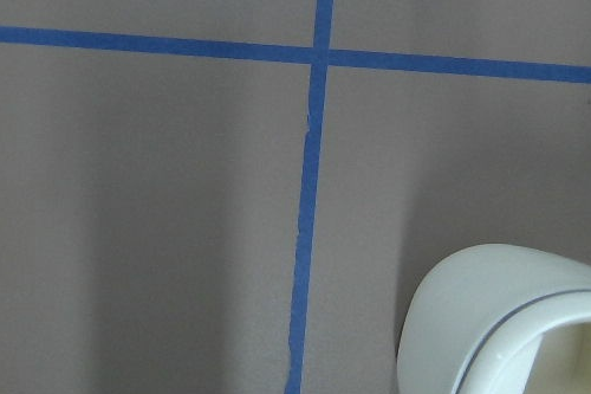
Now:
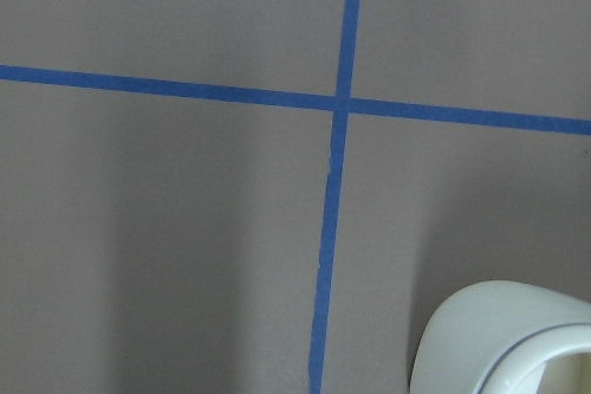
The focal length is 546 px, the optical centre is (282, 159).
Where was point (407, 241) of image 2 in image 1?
[393, 204]
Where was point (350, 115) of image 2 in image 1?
[330, 68]
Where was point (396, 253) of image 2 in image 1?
[382, 217]
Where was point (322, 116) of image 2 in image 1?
[298, 70]
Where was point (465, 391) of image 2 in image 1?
[452, 366]
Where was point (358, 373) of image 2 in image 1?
[343, 345]
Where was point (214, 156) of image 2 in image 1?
[182, 116]
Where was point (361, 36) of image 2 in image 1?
out of view
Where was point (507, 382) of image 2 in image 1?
[499, 357]
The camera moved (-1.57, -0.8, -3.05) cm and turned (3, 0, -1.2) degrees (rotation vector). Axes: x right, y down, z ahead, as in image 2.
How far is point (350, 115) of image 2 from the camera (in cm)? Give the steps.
Match in image 1: (330, 68)
Lens distortion: small
Corrected for the turn = (330, 68) rotated by (-3, 0, 1.2) degrees = (331, 98)
Parallax in x = 331 - 350 = -19 px
Pixels from centre = 331 - 282 = 49 px
Depth = (focal length * move right - pixels from centre * move ahead) / parallax = (546 * (-1.57) - 49 * (-3.05)) / (-19) = (-857.22 - (-149.45)) / (-19) = -707.77 / (-19) = 37.3 cm
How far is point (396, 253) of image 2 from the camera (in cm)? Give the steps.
Match in image 1: (382, 217)
Lens distortion: small
Corrected for the turn = (382, 217) rotated by (-3, 0, 1.2) degrees = (381, 248)
Parallax in x = 381 - 396 = -15 px
Pixels from centre = 381 - 282 = 99 px
Depth = (focal length * move right - pixels from centre * move ahead) / parallax = (546 * (-1.57) - 99 * (-3.05)) / (-15) = (-857.22 - (-301.95)) / (-15) = -555.27 / (-15) = 37.0 cm
